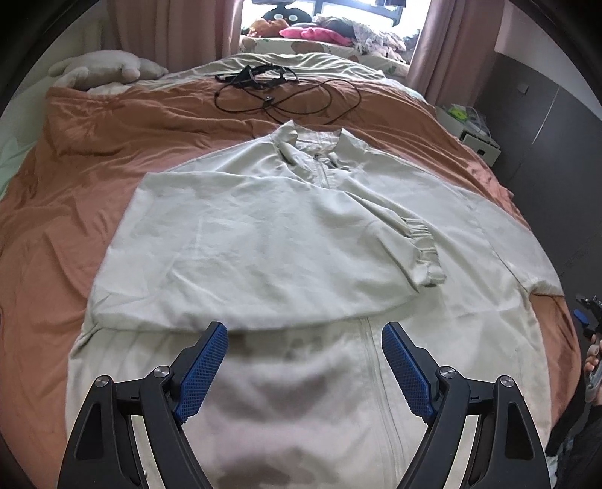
Measured from the camera, the closer of the large pale cream zip jacket at (x=286, y=248) and the surface at (x=251, y=319) is the surface at (x=251, y=319).
Measured from the camera, the closer of the elastic cuff at (x=425, y=259) and the surface at (x=173, y=389) is the surface at (x=173, y=389).
Measured from the camera, the closer of the surface at (x=140, y=261) and the surface at (x=343, y=412) is the surface at (x=343, y=412).
Measured from the camera, the closer of the surface at (x=440, y=322) and the surface at (x=326, y=138) is the surface at (x=440, y=322).
Measured point to point, the elastic cuff at (x=425, y=259) and the large pale cream zip jacket at (x=286, y=248) are 17.6 cm apart.
The surface at (x=368, y=351) lies at roughly 21.1 cm from the camera.
The surface at (x=440, y=322) lies at a distance from the surface at (x=251, y=319) of about 21.7 cm.
